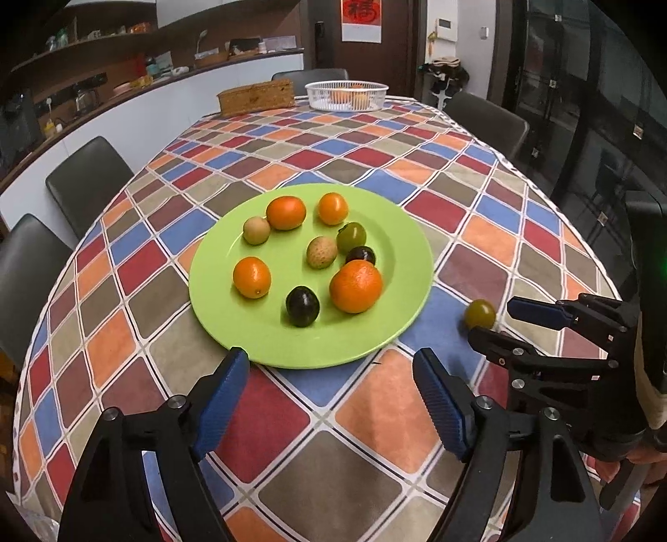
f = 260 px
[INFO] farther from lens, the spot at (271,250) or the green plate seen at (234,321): the spot at (271,250)
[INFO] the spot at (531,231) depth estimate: 10.8 inches
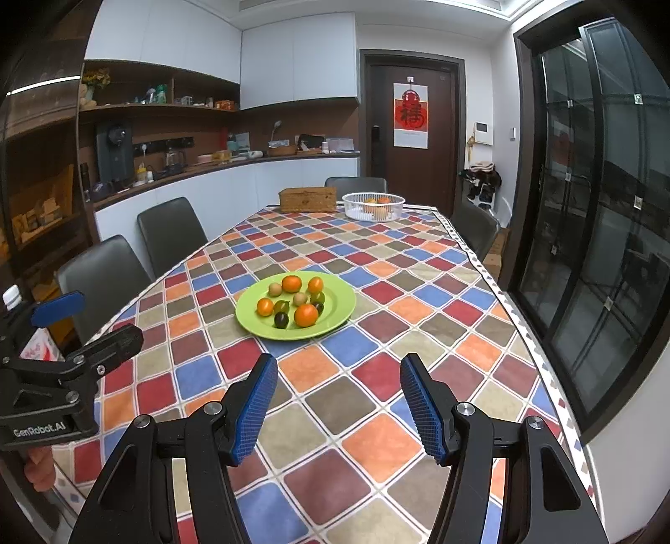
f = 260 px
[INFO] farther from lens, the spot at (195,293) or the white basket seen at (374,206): the white basket seen at (374,206)
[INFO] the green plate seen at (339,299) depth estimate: 18.9 inches
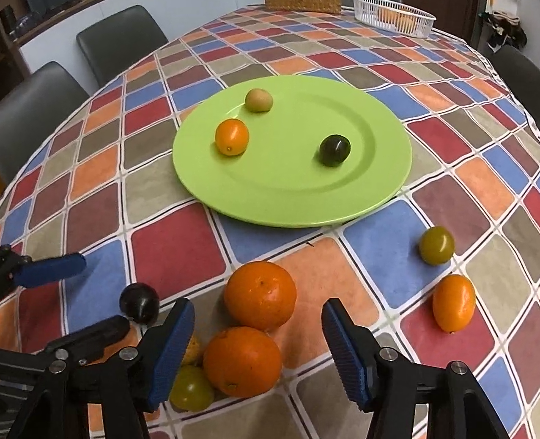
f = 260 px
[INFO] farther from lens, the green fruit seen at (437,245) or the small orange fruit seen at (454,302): the green fruit
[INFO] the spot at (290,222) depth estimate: 6.6 inches
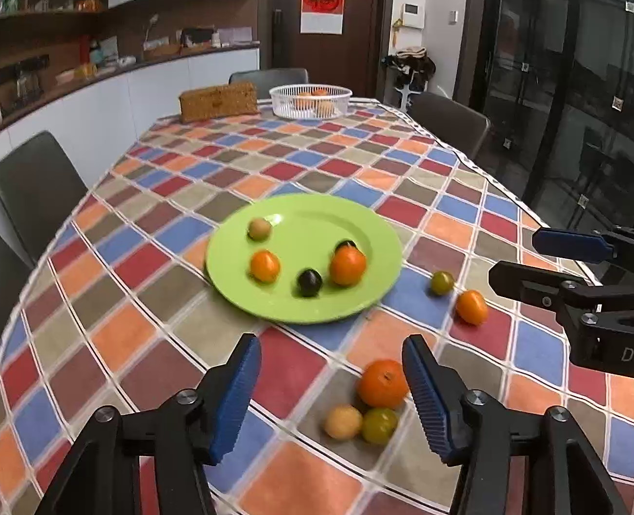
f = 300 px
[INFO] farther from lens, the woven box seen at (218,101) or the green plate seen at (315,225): the woven box
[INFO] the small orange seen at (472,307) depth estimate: 10.5 inches
